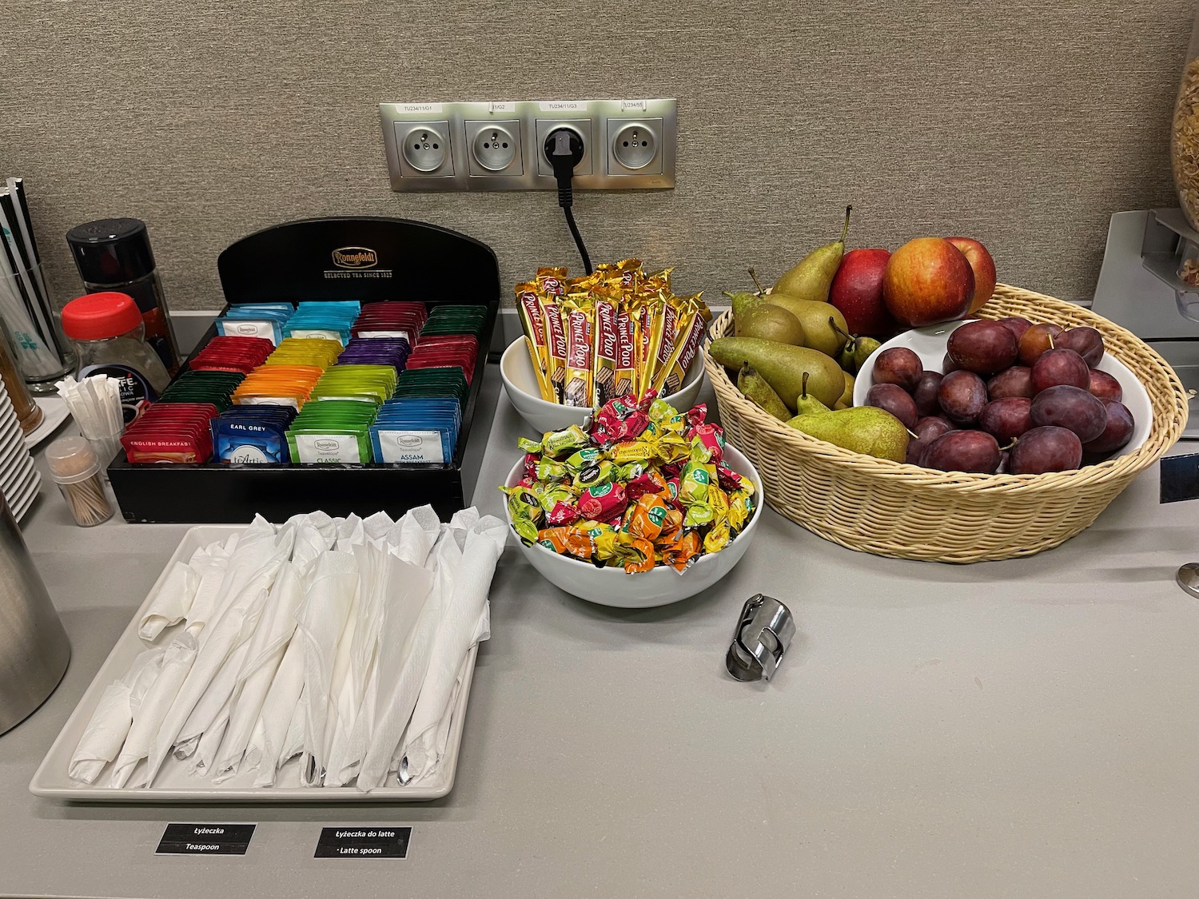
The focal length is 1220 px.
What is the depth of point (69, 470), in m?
1.087
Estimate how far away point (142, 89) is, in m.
1.235
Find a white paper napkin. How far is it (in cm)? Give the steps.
Pixel: (453, 642)
Edges: (410, 777), (491, 515)
Apparent size = √((491 − 410)² + (777 − 515)²) = 274 px
Physical size ≈ 20.8 cm
Distance from the camera = focal length × physical size / apparent size = 1220 × 20.8 / 274 = 92.6 cm
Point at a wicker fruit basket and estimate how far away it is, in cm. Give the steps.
Pixel: (945, 496)
Edges: (765, 489), (1179, 435)
Apparent size = √((1179 − 765)² + (489 − 435)²) = 418 px
Physical size ≈ 35.0 cm
Distance from the camera = focal length × physical size / apparent size = 1220 × 35.0 / 418 = 102.2 cm
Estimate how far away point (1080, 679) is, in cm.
93.6
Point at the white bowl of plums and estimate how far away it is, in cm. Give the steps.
Pixel: (1007, 395)
Edges: (856, 381), (1151, 412)
Apparent size = √((1151 − 856)² + (412 − 381)²) = 297 px
Physical size ≈ 25.6 cm
Distance from the camera = focal length × physical size / apparent size = 1220 × 25.6 / 297 = 105.2 cm
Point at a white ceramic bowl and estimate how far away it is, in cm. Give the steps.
Pixel: (935, 357)
Edges: (875, 350), (1151, 407)
Apparent size = √((1151 − 875)² + (407 − 350)²) = 282 px
Physical size ≈ 25.5 cm
Distance from the camera = focal length × physical size / apparent size = 1220 × 25.5 / 282 = 110.3 cm
